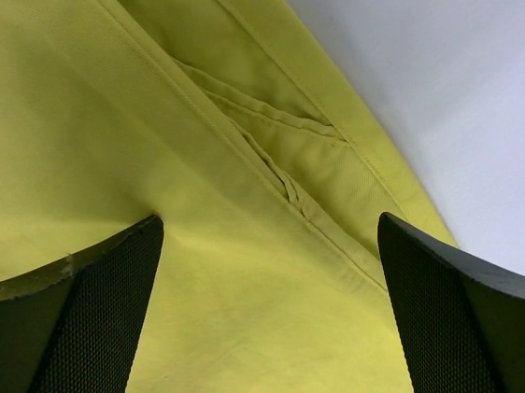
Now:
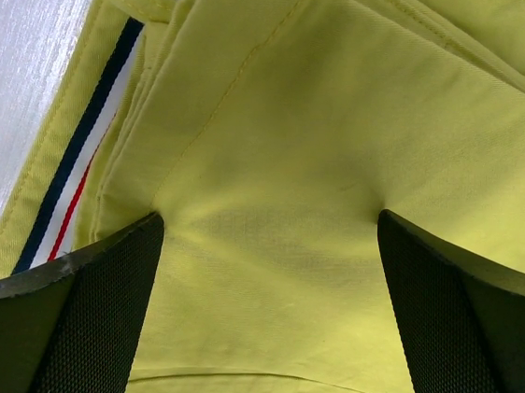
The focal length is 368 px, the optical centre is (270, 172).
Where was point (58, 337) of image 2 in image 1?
on the gripper
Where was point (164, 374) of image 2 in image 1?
out of view
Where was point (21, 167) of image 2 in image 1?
hidden
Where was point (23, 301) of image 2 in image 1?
on the gripper
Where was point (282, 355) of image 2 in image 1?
out of view
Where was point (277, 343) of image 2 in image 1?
out of view
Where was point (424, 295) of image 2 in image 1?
on the gripper
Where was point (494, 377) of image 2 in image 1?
on the gripper
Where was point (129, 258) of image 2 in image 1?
on the gripper
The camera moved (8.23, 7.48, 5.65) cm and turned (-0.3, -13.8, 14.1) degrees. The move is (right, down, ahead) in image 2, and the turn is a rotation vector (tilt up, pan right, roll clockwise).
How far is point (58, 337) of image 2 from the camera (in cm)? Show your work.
Same point in image 1: it moves with the camera, so can't triangulate
Depth: about 7.8 cm
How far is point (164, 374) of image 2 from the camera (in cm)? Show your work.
Same point in image 1: out of view, so can't triangulate
Depth: about 18.8 cm
